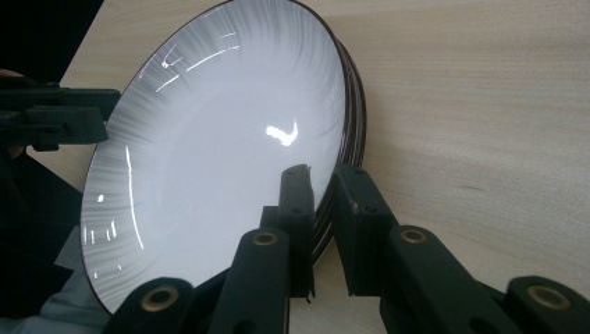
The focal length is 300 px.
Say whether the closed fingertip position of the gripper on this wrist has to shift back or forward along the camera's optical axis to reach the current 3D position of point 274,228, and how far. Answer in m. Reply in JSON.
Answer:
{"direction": "back", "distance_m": 0.040}

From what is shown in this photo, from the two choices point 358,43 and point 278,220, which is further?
point 358,43

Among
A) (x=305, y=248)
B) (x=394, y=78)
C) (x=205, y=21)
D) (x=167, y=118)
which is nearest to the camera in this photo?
(x=305, y=248)

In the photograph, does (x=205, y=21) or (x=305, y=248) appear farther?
(x=205, y=21)

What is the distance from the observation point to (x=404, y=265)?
0.197ft

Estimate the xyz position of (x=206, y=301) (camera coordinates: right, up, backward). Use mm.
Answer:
(-18, -28, -62)

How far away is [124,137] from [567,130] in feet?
0.810

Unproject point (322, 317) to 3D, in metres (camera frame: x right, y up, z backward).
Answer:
(0.013, -0.073, -0.145)

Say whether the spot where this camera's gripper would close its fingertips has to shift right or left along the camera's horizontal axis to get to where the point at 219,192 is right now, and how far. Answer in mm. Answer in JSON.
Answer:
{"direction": "left", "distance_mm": 55}

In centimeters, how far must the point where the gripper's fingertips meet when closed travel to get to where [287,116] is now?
7.3

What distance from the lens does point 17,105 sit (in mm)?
220

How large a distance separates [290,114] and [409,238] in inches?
4.66

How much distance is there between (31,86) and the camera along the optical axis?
230 mm

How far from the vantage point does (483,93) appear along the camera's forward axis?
0.458 ft

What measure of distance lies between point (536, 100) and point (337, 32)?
0.119 m

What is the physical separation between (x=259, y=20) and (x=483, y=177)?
0.484 feet

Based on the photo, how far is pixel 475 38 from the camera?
149 millimetres

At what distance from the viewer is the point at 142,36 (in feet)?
1.159

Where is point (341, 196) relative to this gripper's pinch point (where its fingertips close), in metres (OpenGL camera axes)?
(0.005, -0.002, 0.025)

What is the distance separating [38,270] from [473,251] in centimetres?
48.1

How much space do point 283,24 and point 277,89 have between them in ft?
0.120

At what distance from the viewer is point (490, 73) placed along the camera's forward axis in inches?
5.54

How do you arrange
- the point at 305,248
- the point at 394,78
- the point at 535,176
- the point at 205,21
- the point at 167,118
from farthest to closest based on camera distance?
the point at 167,118
the point at 205,21
the point at 394,78
the point at 535,176
the point at 305,248

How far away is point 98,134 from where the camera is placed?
19.7cm

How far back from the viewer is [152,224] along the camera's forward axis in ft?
0.661

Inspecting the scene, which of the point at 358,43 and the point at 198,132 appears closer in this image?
the point at 358,43

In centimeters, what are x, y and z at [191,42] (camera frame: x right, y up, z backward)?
(-7.0, 8.4, -20.4)
